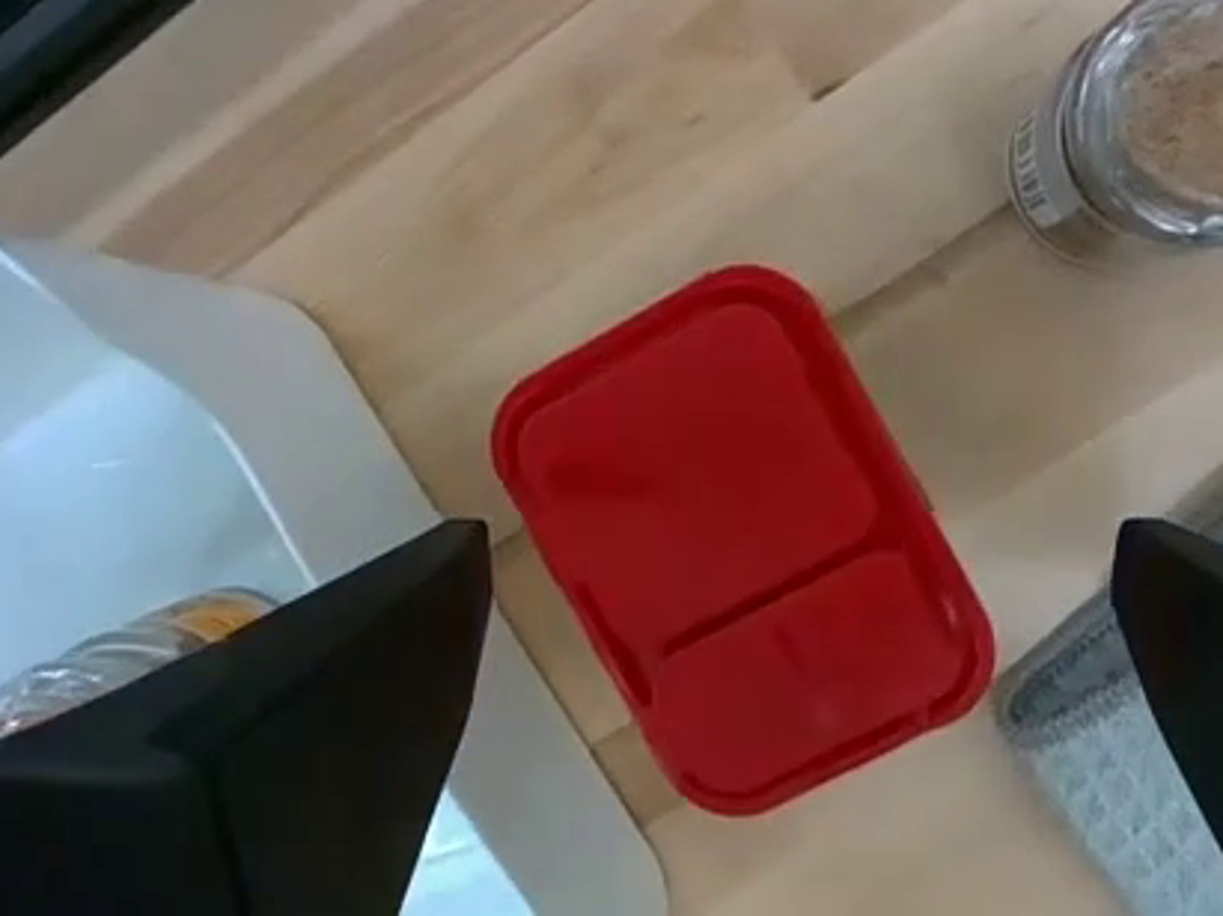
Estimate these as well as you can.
will need to grip the red boxy container, how wide is it
(A) 4.6 centimetres
(B) 1.8 centimetres
(C) 2.9 centimetres
(D) 1.2 centimetres
A
please estimate depth for the red boxy container
(A) 58.0 centimetres
(B) 26.7 centimetres
(C) 12.3 centimetres
(D) 5.7 centimetres
C
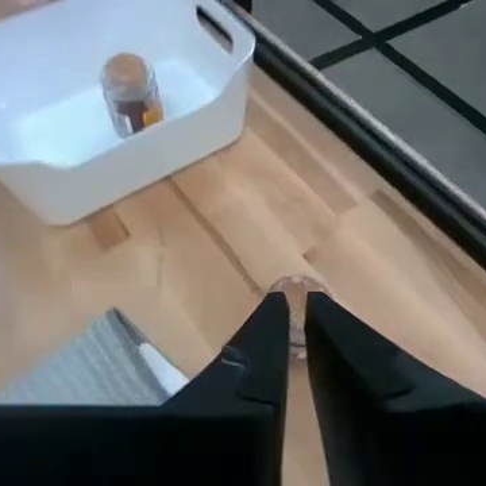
will need to grip the cork lid at column 127, row 73, how wide is it
(A) 3.1 centimetres
(B) 4.9 centimetres
(C) 7.7 centimetres
A
please estimate depth for the cork lid at column 127, row 73
(A) 61.5 centimetres
(B) 233.7 centimetres
(C) 119.9 centimetres
(D) 31.5 centimetres
D
